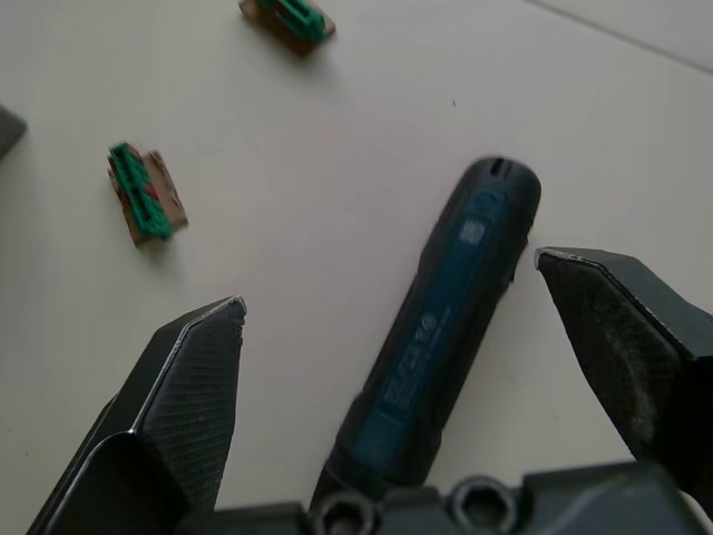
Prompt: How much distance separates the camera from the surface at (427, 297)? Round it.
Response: about 16cm

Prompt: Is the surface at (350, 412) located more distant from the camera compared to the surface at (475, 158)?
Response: no

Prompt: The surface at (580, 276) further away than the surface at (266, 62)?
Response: no

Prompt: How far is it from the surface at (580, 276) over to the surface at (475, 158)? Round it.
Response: about 13cm

